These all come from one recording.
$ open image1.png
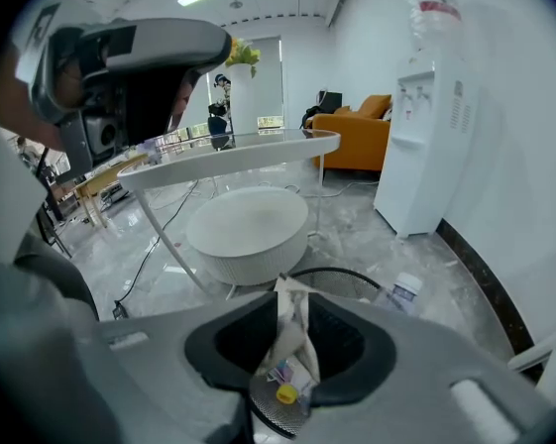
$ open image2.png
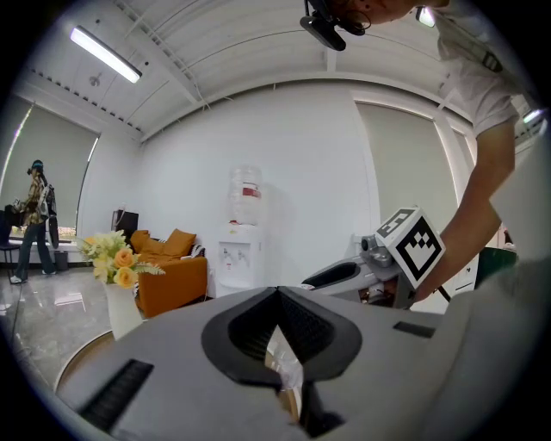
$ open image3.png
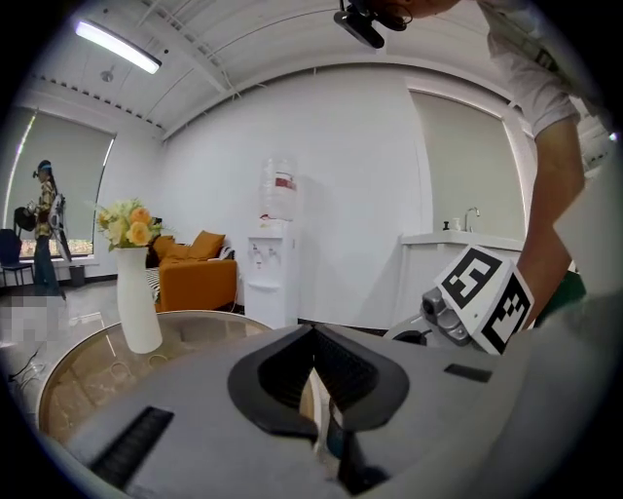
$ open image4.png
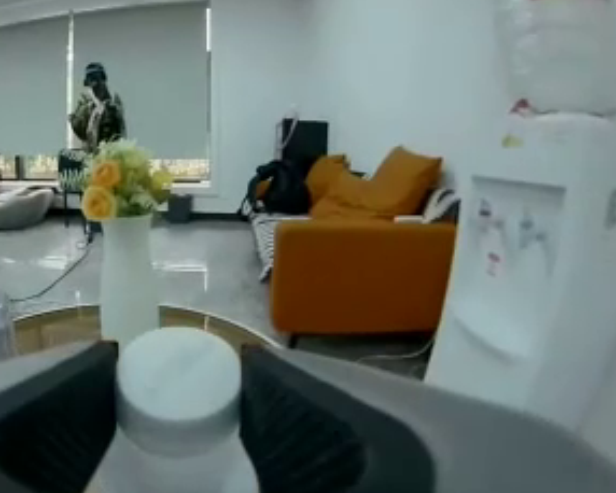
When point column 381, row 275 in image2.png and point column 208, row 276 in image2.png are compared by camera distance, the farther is point column 208, row 276 in image2.png.
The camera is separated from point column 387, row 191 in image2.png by 105.1 cm.
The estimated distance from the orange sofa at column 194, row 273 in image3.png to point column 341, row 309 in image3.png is 113.7 cm.
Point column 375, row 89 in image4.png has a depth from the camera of 187.2 cm.
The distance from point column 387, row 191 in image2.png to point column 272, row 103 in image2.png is 169.9 cm.
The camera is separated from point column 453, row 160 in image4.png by 128.8 cm.
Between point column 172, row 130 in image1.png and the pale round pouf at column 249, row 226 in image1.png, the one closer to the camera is point column 172, row 130 in image1.png.
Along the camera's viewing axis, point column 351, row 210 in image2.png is 101.3 cm out.
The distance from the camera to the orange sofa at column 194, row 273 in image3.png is 90.9 cm.
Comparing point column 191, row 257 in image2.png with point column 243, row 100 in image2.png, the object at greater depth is point column 243, row 100 in image2.png.
